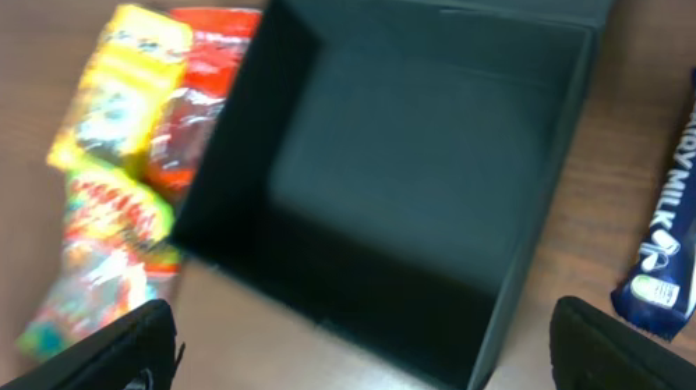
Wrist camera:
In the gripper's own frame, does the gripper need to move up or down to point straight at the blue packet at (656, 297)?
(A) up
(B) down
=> (B) down
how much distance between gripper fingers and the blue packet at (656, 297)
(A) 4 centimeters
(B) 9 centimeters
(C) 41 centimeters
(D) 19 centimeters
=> (D) 19 centimeters
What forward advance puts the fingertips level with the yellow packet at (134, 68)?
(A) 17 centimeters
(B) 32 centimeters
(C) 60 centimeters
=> (B) 32 centimeters
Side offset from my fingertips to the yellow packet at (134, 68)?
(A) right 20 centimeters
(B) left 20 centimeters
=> (B) left 20 centimeters
